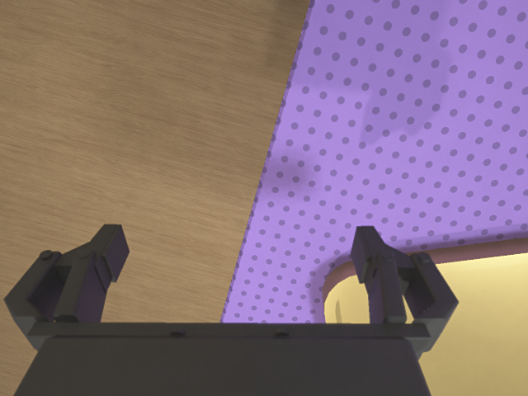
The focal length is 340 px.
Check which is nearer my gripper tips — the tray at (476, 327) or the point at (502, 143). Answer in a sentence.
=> The answer is the point at (502, 143).
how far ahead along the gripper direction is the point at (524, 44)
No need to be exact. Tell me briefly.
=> 3 inches from the fingertips.
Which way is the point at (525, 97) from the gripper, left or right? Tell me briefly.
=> Right!
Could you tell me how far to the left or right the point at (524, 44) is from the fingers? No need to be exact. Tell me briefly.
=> About 6 inches right.
